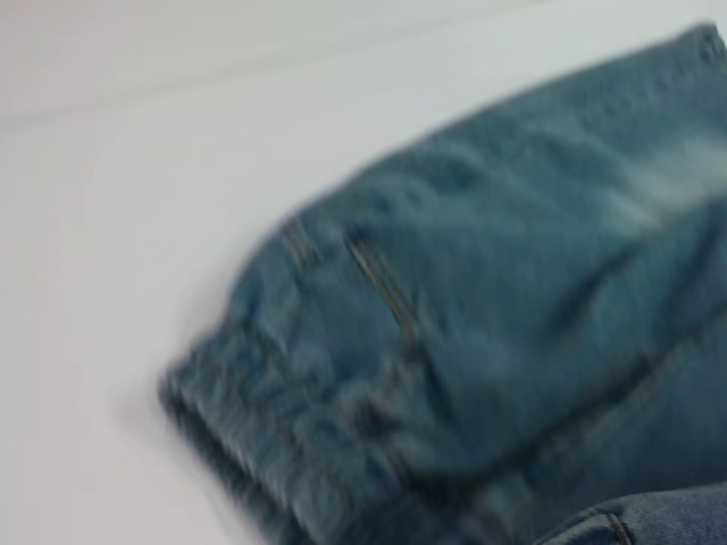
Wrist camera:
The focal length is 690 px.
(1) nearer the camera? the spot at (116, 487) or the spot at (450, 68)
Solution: The spot at (116, 487).
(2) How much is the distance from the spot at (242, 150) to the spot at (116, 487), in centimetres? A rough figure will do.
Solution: 21 cm.
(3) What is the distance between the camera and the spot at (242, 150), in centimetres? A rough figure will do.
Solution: 41 cm.
